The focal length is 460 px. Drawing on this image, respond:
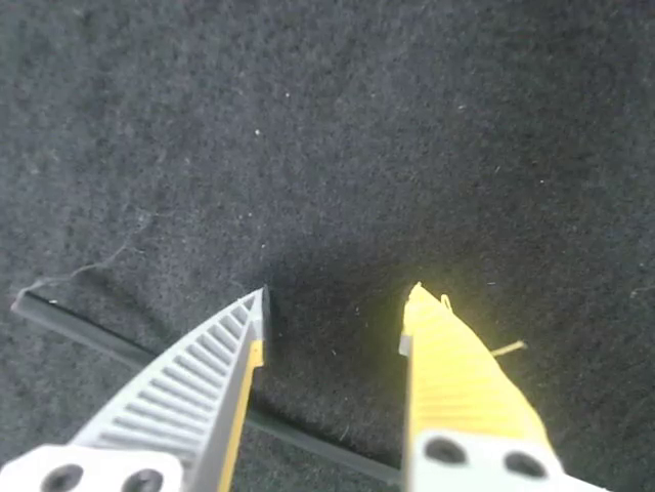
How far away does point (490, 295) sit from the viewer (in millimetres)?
142

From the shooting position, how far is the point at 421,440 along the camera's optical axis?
7.5 centimetres

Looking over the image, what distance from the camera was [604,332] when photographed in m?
0.14

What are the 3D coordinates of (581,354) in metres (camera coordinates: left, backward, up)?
(-0.083, -0.147, -0.036)

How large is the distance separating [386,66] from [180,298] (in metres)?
0.09

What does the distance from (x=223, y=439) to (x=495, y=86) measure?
11.4 centimetres

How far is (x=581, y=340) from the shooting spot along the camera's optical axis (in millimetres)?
146

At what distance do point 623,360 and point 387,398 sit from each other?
0.08 m

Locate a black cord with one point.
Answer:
[92, 332]

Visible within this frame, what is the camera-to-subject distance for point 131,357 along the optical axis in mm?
142

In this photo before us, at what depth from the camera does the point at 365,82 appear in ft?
0.43

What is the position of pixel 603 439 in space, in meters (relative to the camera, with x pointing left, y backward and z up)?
(-0.094, -0.152, -0.066)

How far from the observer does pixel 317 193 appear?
0.14 meters

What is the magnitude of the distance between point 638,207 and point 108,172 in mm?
155

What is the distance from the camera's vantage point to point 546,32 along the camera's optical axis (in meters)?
0.13
